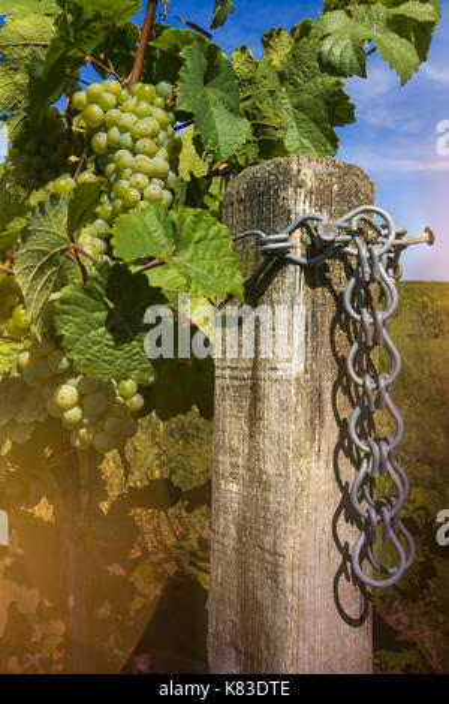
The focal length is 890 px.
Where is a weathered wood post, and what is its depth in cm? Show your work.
Location: (289, 453)
Edges: (280, 668), (294, 156)
Span in the image = sqrt((294 - 280)^2 + (668 - 156)^2) = 512 px
Actual span: about 31.6 cm
Distance from the camera = focal length * actual span / span in the image = 890 * 31.6 / 512 = 54.9 cm
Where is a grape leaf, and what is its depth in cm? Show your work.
Location: (44, 258)
Edges: (33, 331), (53, 195)
Span in the image = sqrt((53 - 33)^2 + (331 - 195)^2) = 137 px
Actual span: about 9.6 cm
Distance from the camera = focal length * actual span / span in the image = 890 * 9.6 / 137 = 62.4 cm
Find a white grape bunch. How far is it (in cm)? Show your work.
Location: (129, 146)
Edges: (117, 81), (132, 208)
Span in the image = sqrt((132 - 117)^2 + (208 - 81)^2) = 128 px
Actual span: about 10.0 cm
Distance from the camera = focal length * actual span / span in the image = 890 * 10.0 / 128 = 69.5 cm
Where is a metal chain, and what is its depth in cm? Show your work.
Location: (364, 370)
Edges: (346, 214), (394, 583)
Span in the image = sqrt((394 - 346)^2 + (583 - 214)^2) = 372 px
Actual span: about 22.5 cm
Distance from the camera = focal length * actual span / span in the image = 890 * 22.5 / 372 = 53.8 cm
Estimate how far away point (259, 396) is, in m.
0.56
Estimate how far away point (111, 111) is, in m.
0.69
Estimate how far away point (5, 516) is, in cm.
87.8
